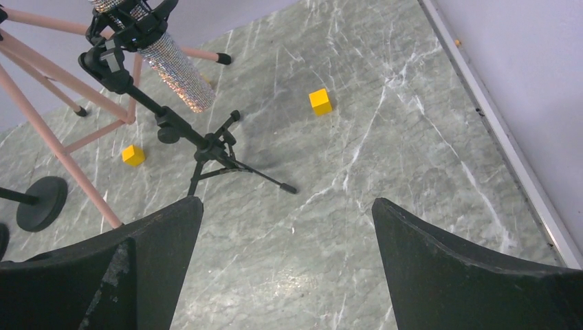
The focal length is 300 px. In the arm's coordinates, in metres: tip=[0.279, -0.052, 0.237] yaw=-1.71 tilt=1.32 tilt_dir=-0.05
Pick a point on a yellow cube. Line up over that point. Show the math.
Yellow cube: pixel (318, 96)
Spot straight below the gripper: (360, 259)
Error right in the picture ~ -0.035 m
Error up in the picture ~ 0.222 m
Picture right, in the arm's axes = (cos(yaw), sin(yaw)) = (cos(-1.71), sin(-1.71)) = (-0.139, -0.990)
Picture up, in the arm's axes = (-sin(yaw), cos(yaw)) = (0.990, -0.139)
Move = error right * picture right + error up * picture up = -0.035 * (-0.139, -0.990) + 0.222 * (0.990, -0.139) = (0.225, 0.004) m
Target = tip + move = (0.279, -0.052) + (0.225, 0.004) = (0.504, -0.048) m
Length of the move = sqrt(0.225**2 + 0.004**2) = 0.225 m
Lined up before moving (within 0.02 m)? 0.225 >= 0.02, so no
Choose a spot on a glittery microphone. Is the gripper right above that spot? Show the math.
Glittery microphone: pixel (166, 58)
Spot straight below the gripper: (360, 259)
Error right in the picture ~ -0.161 m
Error up in the picture ~ 0.192 m
Picture right, in the arm's axes = (cos(yaw), sin(yaw)) = (cos(-1.71), sin(-1.71)) = (-0.139, -0.990)
Picture up, in the arm's axes = (-sin(yaw), cos(yaw)) = (0.990, -0.139)
Move = error right * picture right + error up * picture up = -0.161 * (-0.139, -0.990) + 0.192 * (0.990, -0.139) = (0.212, 0.133) m
Target = tip + move = (0.279, -0.052) + (0.212, 0.133) = (0.491, 0.081) m
Length of the move = sqrt(0.212**2 + 0.133**2) = 0.250 m
Lined up (within 0.02 m)? 0.250 >= 0.02, so no
